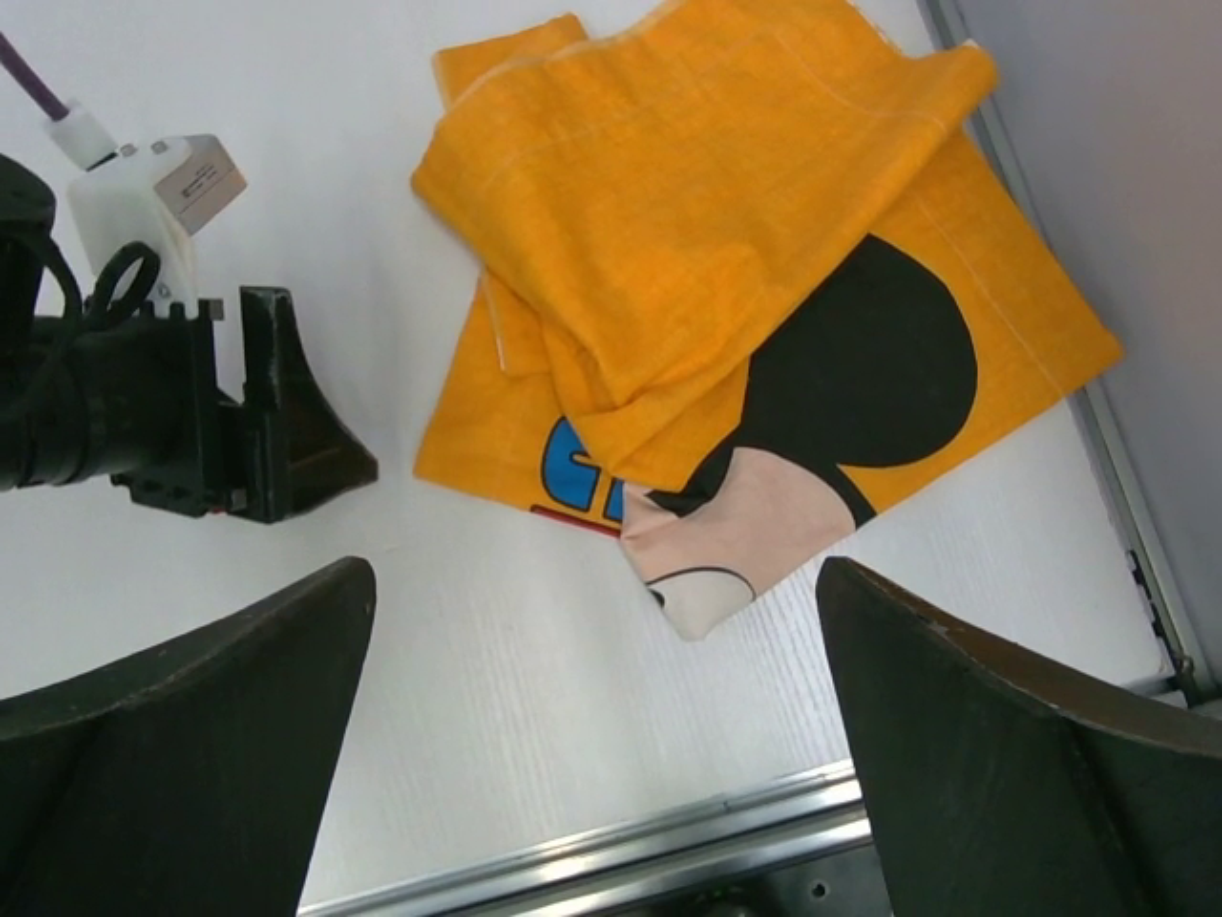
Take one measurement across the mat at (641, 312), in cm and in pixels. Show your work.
Physical size ≈ 34.8 cm
Opposite edges: (438, 403), (984, 160)
Apparent size = √((984 - 438)² + (403 - 160)²) = 598 px
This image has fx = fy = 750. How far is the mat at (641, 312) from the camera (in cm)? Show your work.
Distance = focal length × physical size / apparent size = 750 × 34.8 / 598 = 43.6 cm
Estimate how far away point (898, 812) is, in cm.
11.0
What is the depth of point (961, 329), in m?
0.420
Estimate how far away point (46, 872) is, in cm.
6.3
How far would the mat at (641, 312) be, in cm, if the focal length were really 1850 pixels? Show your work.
Distance = focal length × physical size / apparent size = 1850 × 34.8 / 598 = 107.7 cm
